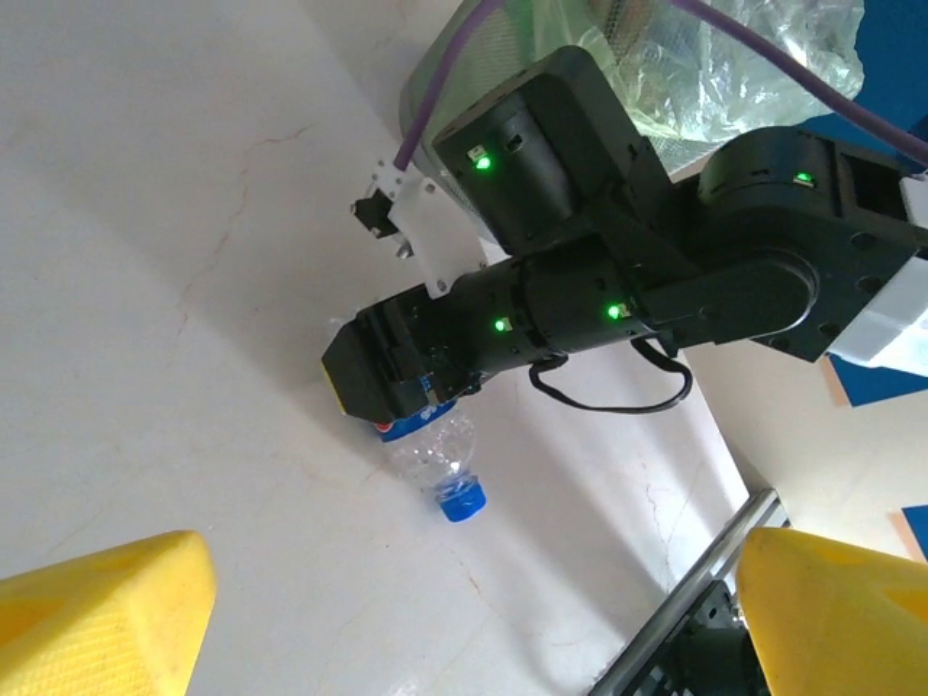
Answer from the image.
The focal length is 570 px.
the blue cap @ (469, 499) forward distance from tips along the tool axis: 23 cm
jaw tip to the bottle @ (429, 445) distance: 29 cm
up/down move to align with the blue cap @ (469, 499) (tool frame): down by 19 cm
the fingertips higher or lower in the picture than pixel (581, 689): higher
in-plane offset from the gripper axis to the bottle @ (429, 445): left by 3 cm and down by 15 cm
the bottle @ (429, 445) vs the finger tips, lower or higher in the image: higher
